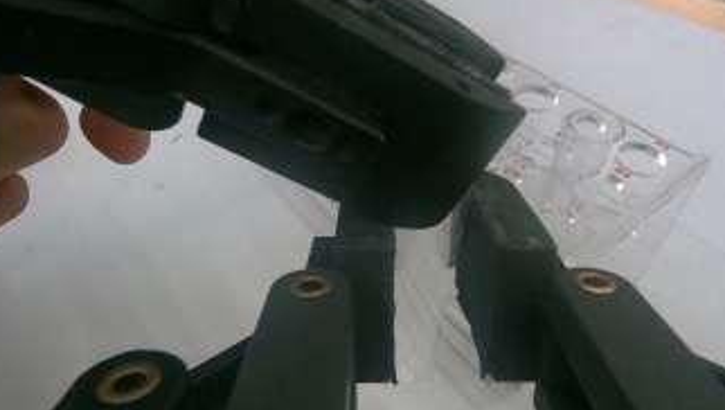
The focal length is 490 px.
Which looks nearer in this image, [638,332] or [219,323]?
[638,332]

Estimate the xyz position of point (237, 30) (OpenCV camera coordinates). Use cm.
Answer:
(-1.8, -2.6, 7.4)

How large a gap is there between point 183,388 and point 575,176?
142 mm

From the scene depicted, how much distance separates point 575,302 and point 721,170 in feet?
0.836

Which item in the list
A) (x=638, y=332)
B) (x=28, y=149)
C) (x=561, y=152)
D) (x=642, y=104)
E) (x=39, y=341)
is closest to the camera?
(x=638, y=332)

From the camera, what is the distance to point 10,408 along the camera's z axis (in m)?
0.191

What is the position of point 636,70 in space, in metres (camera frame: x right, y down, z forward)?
(0.188, -0.092, 0.326)

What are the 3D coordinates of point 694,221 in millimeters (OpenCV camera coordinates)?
(165, 8, 233)

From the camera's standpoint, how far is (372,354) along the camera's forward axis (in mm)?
82

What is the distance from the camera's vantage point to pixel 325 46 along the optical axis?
2.95 inches

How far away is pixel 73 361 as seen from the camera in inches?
8.01

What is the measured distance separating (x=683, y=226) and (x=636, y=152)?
0.305 ft

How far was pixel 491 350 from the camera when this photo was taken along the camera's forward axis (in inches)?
3.23

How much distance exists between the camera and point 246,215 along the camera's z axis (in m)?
0.254

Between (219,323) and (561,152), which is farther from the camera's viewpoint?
(219,323)

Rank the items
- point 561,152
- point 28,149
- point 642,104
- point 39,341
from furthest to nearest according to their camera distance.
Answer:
point 642,104 → point 39,341 → point 561,152 → point 28,149

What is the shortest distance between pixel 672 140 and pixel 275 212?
23.0 cm

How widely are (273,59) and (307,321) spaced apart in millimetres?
40

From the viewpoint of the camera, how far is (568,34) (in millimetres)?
363

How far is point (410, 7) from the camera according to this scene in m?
0.097

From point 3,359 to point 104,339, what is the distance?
0.040m

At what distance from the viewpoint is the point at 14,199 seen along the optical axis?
0.401 feet

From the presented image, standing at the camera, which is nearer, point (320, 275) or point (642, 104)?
point (320, 275)
